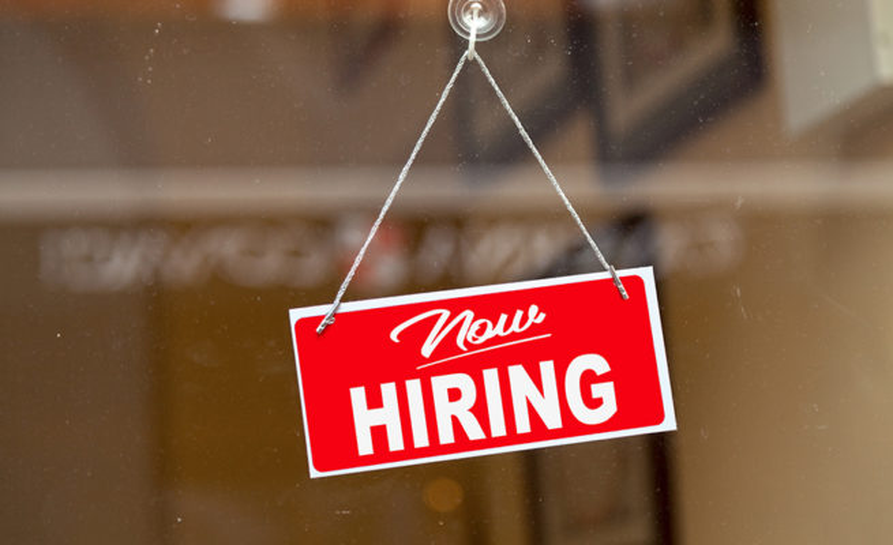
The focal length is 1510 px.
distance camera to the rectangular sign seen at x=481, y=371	1111 millimeters.
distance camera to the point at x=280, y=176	1141 millimeters.
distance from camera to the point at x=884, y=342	1180 millimeters.
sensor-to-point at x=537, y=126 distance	1161 millimeters.
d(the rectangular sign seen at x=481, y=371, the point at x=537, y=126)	197 millimeters.
